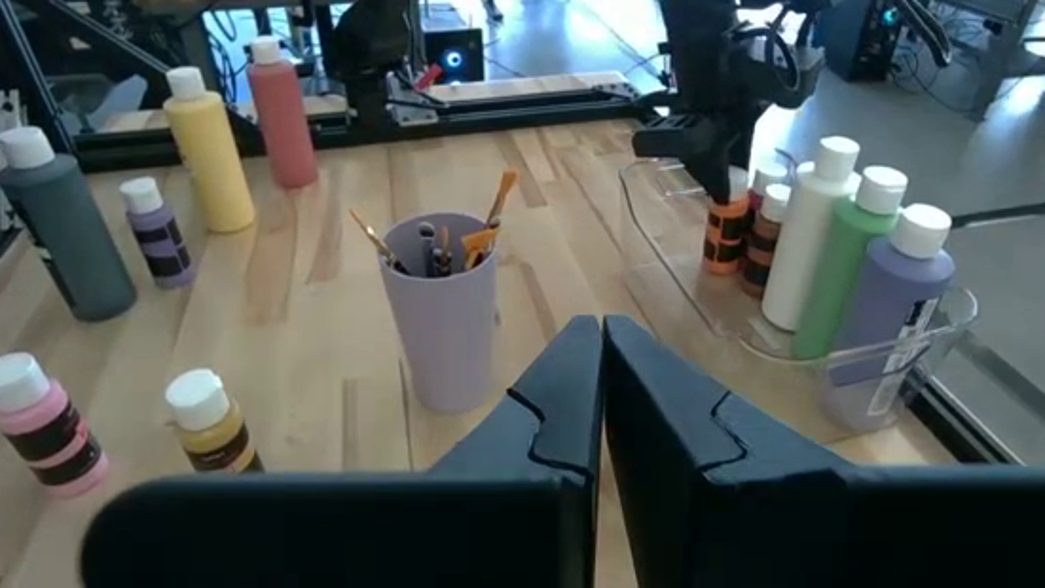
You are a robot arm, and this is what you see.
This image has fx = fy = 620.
<question>If only the right half of the picture were blacked out, would the small pink bottle at <274, 73> be mostly blacked out too?</question>
<answer>no</answer>
<question>Which of the yellow bottle at <192, 107> or the white cap at <12, 380> would a wiper moving upward from the image's bottom border reach sooner?</question>
<answer>the white cap</answer>
<question>If the camera pans left, will the small pink bottle at <274, 73> drift toward the middle of the frame?</question>
<answer>yes</answer>
<question>If this image loads line by line from the bottom up, which of the small pink bottle at <274, 73> or the white cap at <12, 380> appears on screen first?</question>
<answer>the white cap</answer>
<question>To make the centring error on the yellow bottle at <192, 107> worse, should the camera be rotated right or left?</question>
<answer>right</answer>
<question>Moving sideways, through which edge could the white cap at <12, 380> leave the frame only after the longer trip: right or left?</question>
<answer>right</answer>
